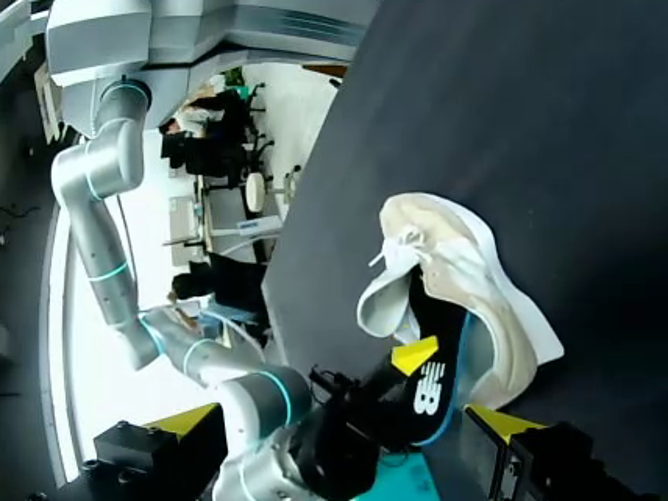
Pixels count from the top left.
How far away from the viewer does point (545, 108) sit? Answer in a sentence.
From the viewpoint of this photo, point (545, 108) is 26 centimetres away.
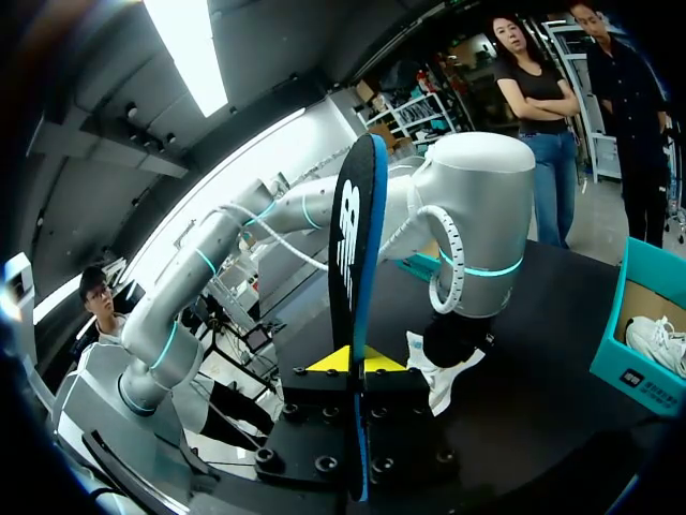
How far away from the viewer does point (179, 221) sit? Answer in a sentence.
From the viewpoint of this photo, point (179, 221) is 361 centimetres away.
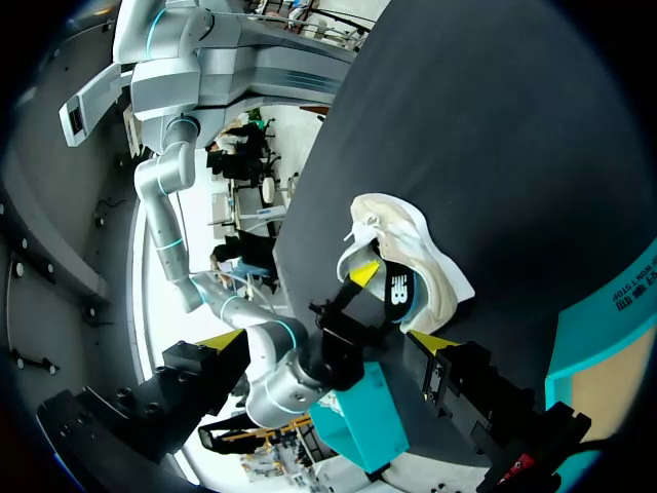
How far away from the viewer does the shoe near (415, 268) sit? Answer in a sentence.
From the viewpoint of this photo, the shoe near (415, 268) is 27 centimetres away.
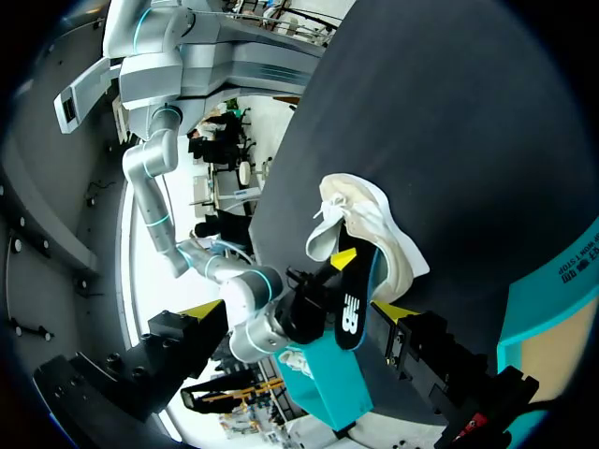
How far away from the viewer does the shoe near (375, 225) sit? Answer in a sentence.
From the viewpoint of this photo, the shoe near (375, 225) is 29 centimetres away.
